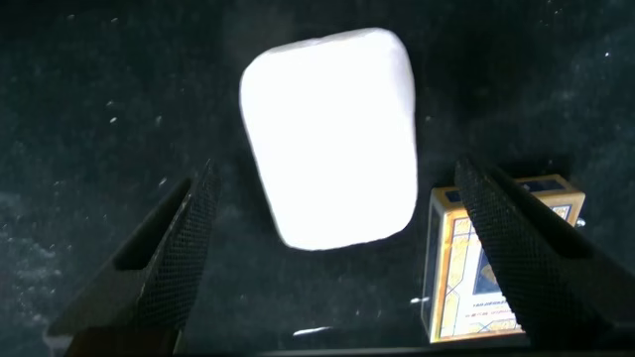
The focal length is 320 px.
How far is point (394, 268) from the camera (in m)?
0.17
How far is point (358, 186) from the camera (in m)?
0.12
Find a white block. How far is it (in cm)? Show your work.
Position in the image: (330, 138)
Edges: (254, 158), (415, 125)
Size in the image = sqrt((415 - 254)^2 + (158 - 125)^2) = 164 px
Actual size ≈ 5.9 cm
Distance = focal length * actual size / size in the image = 320 * 5.9 / 164 = 11.5 cm
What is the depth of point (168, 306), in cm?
8.0
